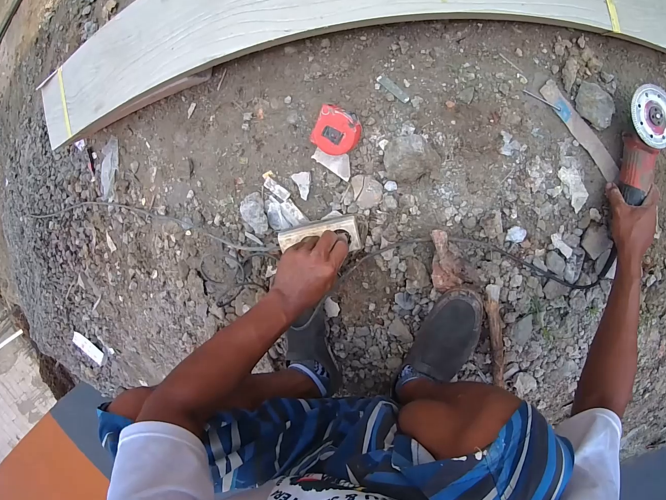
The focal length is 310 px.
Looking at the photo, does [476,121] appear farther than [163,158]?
No

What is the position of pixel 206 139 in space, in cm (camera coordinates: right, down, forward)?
(-27.2, -23.5, 59.6)

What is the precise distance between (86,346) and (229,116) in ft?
4.314

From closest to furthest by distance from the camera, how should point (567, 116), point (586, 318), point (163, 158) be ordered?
point (567, 116)
point (586, 318)
point (163, 158)

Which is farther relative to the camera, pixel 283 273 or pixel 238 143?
pixel 238 143

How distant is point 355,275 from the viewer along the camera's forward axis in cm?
57.4

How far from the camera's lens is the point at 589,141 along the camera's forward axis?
0.357m

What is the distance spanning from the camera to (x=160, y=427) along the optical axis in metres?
0.241

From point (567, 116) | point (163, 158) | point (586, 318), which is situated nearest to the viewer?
point (567, 116)

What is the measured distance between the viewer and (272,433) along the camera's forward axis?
1.380ft

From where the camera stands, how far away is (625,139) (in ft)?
1.007

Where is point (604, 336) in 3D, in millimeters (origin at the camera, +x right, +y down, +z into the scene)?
(384, 126, 302)

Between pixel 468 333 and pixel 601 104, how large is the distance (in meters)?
0.443

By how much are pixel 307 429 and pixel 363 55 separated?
1.960 ft

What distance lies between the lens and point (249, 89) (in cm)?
52.2

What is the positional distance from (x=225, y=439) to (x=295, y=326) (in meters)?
0.267

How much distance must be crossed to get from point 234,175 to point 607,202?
0.729 metres

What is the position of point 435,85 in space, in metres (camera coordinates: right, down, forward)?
(0.158, -0.256, 0.417)

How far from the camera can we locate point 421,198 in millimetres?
497

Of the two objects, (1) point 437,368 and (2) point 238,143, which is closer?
(1) point 437,368

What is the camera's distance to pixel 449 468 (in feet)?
0.498

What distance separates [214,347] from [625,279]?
0.580 metres

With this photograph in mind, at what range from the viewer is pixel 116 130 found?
0.693 m
